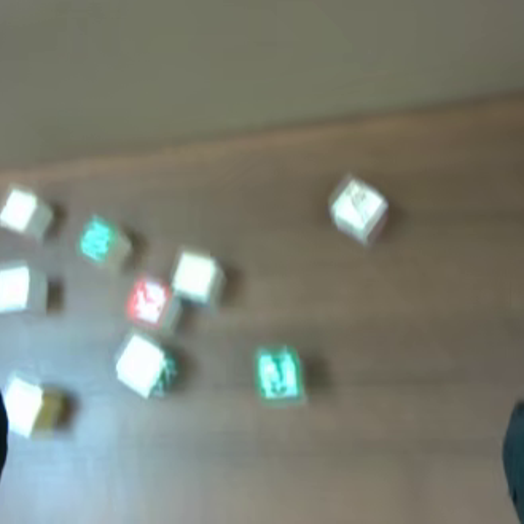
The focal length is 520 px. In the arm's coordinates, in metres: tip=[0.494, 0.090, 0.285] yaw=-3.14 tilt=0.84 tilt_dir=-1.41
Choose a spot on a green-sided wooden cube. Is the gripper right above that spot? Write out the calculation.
Green-sided wooden cube: pixel (277, 362)
Going straight down, the gripper lands at: (329, 445)
Gap right in the image ≈ -0.033 m
Gap up in the image ≈ 0.055 m
Image right, in the arm's axes = (cos(yaw), sin(yaw)) = (cos(-3.14), sin(-3.14)) = (-1.000, -0.002)
Image up, in the arm's axes = (-sin(yaw), cos(yaw)) = (0.002, -1.000)
Move = gap right * image right + gap up * image up = -0.033 * (-1.000, -0.002) + 0.055 * (0.002, -1.000) = (0.033, -0.055) m
Goal = tip + move = (0.494, 0.090) + (0.033, -0.055) = (0.527, 0.035) m
Length of the move = sqrt(0.033^2 + (-0.055)^2) = 0.064 m
Lined up (within 0.02 m)? 0.064 >= 0.02, so no
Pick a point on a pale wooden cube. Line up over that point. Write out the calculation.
Pale wooden cube: pixel (359, 206)
Going straight down, the gripper lands at: (329, 445)
Gap right in the image ≈ 0.031 m
Gap up in the image ≈ 0.172 m
Image right, in the arm's axes = (cos(yaw), sin(yaw)) = (cos(-3.14), sin(-3.14)) = (-1.000, -0.002)
Image up, in the arm's axes = (-sin(yaw), cos(yaw)) = (0.002, -1.000)
Move = gap right * image right + gap up * image up = 0.031 * (-1.000, -0.002) + 0.172 * (0.002, -1.000) = (-0.031, -0.172) m
Goal = tip + move = (0.494, 0.090) + (-0.031, -0.172) = (0.463, -0.082) m
Length of the move = sqrt((-0.031)^2 + (-0.172)^2) = 0.175 m
Lined up to begin with (within 0.02 m)? 0.175 >= 0.02, so no
